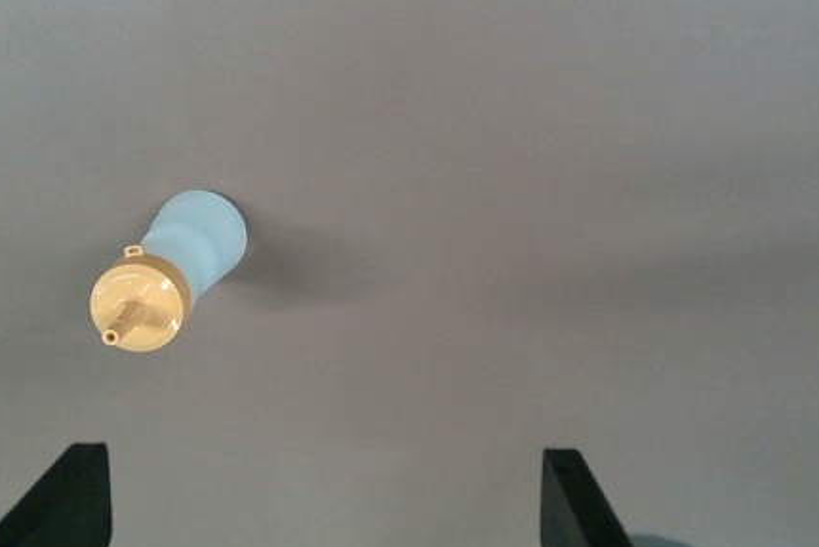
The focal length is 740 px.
Q1. Are my finger tips less than 25 centimetres off from the bottle?
A1. No

